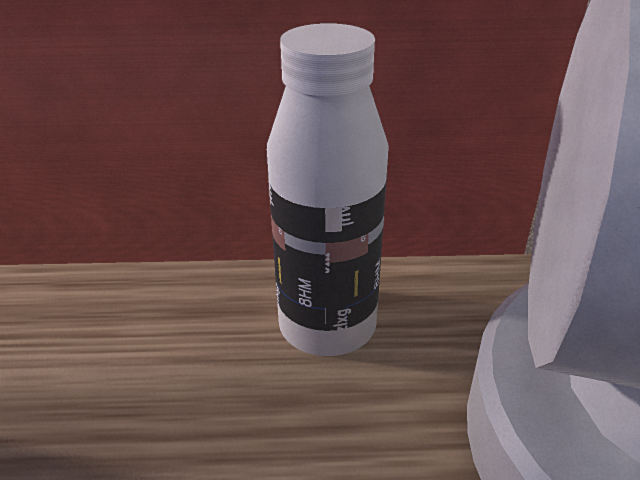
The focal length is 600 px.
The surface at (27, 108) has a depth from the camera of 58 cm.
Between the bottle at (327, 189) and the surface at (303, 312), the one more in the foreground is the bottle at (327, 189).
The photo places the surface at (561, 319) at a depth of 13 cm.
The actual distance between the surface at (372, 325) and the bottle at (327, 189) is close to 8 cm.
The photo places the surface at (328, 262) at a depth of 22 cm.
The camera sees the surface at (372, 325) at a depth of 25 cm.
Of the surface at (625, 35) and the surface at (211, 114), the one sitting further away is the surface at (211, 114).
